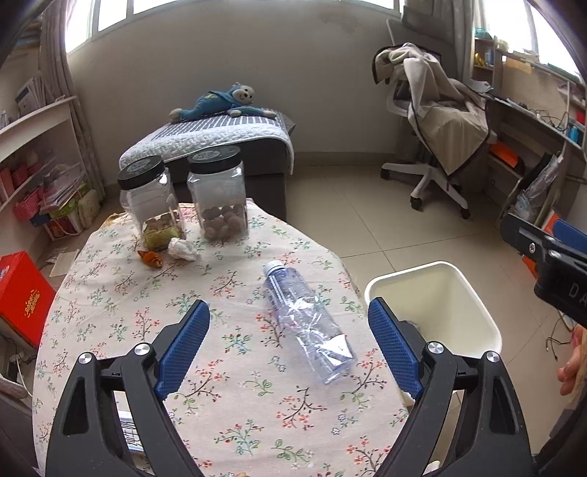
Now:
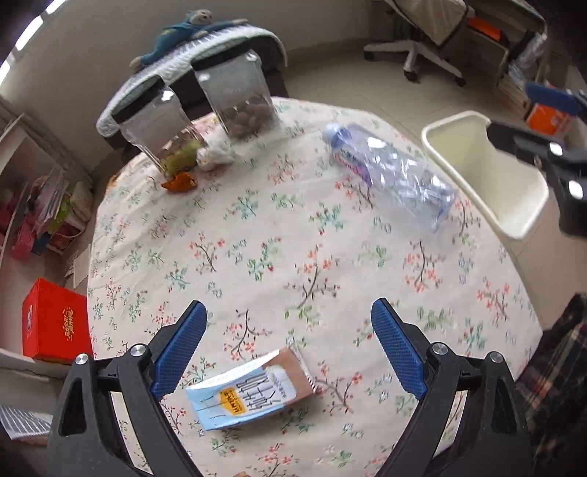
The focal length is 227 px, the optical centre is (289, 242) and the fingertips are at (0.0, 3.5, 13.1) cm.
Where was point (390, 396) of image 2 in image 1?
out of view
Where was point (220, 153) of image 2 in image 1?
[184, 250]
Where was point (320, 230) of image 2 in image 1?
[226, 349]
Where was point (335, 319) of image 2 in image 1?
[208, 417]
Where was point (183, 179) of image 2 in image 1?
[153, 257]
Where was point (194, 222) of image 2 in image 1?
[146, 296]
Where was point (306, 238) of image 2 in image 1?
[214, 350]
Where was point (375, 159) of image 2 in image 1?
[293, 306]
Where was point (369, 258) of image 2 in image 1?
[254, 386]
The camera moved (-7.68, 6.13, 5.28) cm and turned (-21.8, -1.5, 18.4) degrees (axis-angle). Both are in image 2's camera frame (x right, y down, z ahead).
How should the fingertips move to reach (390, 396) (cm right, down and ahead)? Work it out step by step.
In image 1: out of view, so can't triangulate
Estimated depth ≈ 16.1 cm
Right of the camera ≈ 9.6 cm
Down from the camera ≈ 14.5 cm
Offset = (right, down, depth) − fingertips = (9.6, 14.5, 16.1) − (0.0, 3.5, 13.1) = (9.6, 11.0, 3.0) cm
Is that point where the fingertips would close? no
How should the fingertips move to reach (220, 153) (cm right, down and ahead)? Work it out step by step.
In image 1: (184, 250)
Lens distortion: too large to triangulate
Estimated depth ≈ 29.4 cm
Right of the camera ≈ -9.8 cm
Down from the camera ≈ -12.7 cm
Offset = (right, down, depth) − fingertips = (-9.8, -12.7, 29.4) − (0.0, 3.5, 13.1) = (-9.8, -16.2, 16.3) cm
Is that point where the fingertips would close? no
